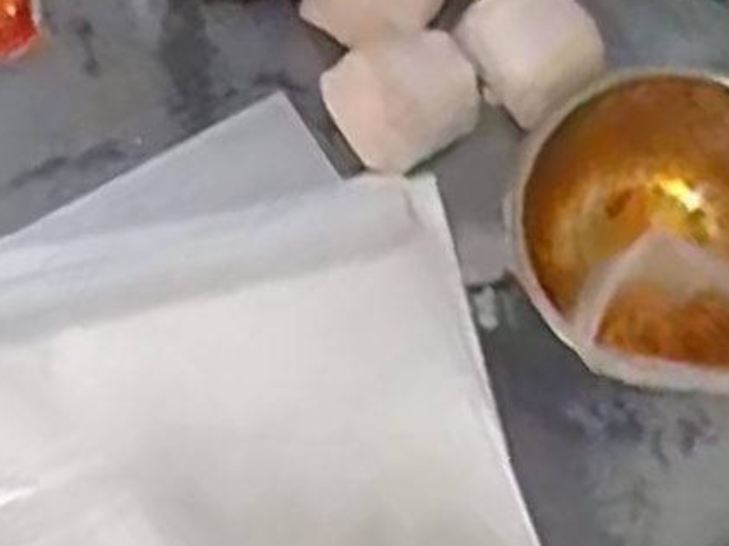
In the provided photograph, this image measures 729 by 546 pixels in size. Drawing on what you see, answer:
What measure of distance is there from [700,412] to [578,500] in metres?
0.081

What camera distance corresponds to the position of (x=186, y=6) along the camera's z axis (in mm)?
742

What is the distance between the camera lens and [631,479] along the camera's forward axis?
0.648 meters

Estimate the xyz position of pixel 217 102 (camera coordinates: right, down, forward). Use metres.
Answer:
(-0.086, -0.100, 0.708)

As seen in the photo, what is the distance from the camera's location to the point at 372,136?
69.9 centimetres

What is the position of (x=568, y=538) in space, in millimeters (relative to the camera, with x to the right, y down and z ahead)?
(111, 144, 642)

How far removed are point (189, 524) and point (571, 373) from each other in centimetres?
22.8

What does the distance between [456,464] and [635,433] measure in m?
0.107

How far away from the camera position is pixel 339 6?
0.709 meters

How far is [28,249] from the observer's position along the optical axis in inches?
26.27

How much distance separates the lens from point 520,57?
2.228 feet

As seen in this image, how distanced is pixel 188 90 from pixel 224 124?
3.1 centimetres

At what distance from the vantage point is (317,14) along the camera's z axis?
2.346 feet

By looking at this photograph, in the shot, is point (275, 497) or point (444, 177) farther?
point (444, 177)

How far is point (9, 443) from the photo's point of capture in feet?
2.024

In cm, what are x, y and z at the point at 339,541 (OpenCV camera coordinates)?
(-1.3, 13.9, 61.2)

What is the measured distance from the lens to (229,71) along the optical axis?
0.715 metres

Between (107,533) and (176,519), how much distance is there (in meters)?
0.036

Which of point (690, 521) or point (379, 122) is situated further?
point (379, 122)

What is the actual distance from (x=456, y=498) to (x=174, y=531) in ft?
0.483
